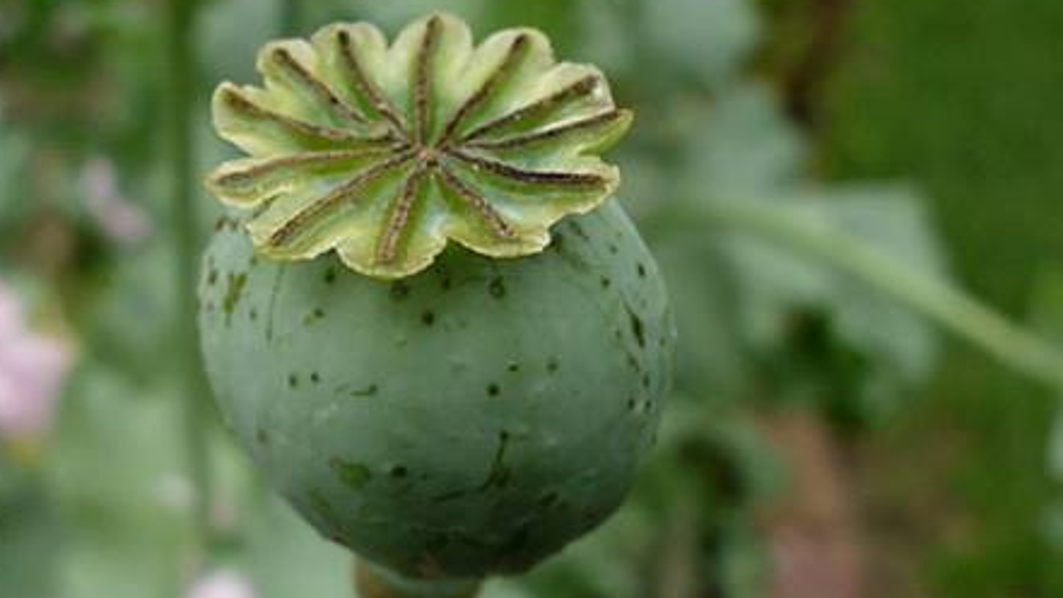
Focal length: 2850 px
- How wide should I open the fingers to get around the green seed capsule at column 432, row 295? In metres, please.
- ~0.036 metres.
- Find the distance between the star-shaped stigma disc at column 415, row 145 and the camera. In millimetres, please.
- ~225 millimetres.
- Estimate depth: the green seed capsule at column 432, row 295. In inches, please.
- ~8.8 inches.
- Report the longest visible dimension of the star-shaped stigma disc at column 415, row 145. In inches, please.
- ~1.3 inches.
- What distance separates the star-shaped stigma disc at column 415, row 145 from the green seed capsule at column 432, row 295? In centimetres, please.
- ~1.2 centimetres.
